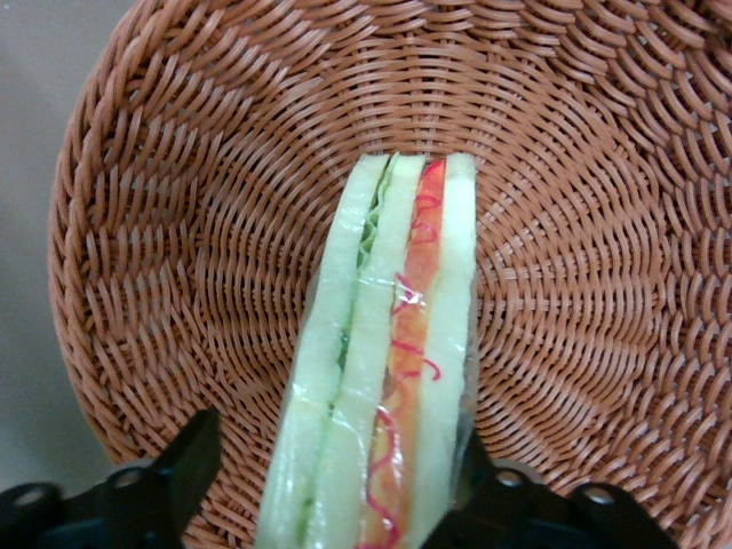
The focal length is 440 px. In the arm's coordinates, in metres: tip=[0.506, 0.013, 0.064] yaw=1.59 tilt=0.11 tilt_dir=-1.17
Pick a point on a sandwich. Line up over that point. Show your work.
Sandwich: at (389, 343)
Where the gripper would land: (336, 422)
Offset right in the image ≈ 0.021 m
Offset up in the image ≈ 0.039 m
Image right, in the arm's axes = (cos(yaw), sin(yaw)) = (cos(1.59), sin(1.59)) = (-0.019, 1.000)
Image up, in the arm's axes = (-sin(yaw), cos(yaw)) = (-1.000, -0.019)
Move = offset right · image right + offset up · image up = 0.021 · (-0.019, 1.000) + 0.039 · (-1.000, -0.019) = (-0.039, 0.020) m
Target = tip + move = (0.506, 0.013) + (-0.039, 0.020) = (0.467, 0.033) m
Distance to move = √((-0.039)² + 0.020²) = 0.044 m
Lined up to begin with (within 0.02 m)? 0.044 ≥ 0.02, so no
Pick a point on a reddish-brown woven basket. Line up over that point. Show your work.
Reddish-brown woven basket: at (172, 229)
Where the gripper would land: (336, 422)
Offset right in the image ≈ -0.082 m
Offset up in the image ≈ 0.067 m
Image right, in the arm's axes = (cos(yaw), sin(yaw)) = (cos(1.59), sin(1.59)) = (-0.019, 1.000)
Image up, in the arm's axes = (-sin(yaw), cos(yaw)) = (-1.000, -0.019)
Move = offset right · image right + offset up · image up = -0.082 · (-0.019, 1.000) + 0.067 · (-1.000, -0.019) = (-0.065, -0.083) m
Target = tip + move = (0.506, 0.013) + (-0.065, -0.083) = (0.441, -0.070) m
Distance to move = √((-0.065)² + (-0.083)²) = 0.105 m
Lined up to begin with (within 0.02 m)? 0.105 ≥ 0.02, so no
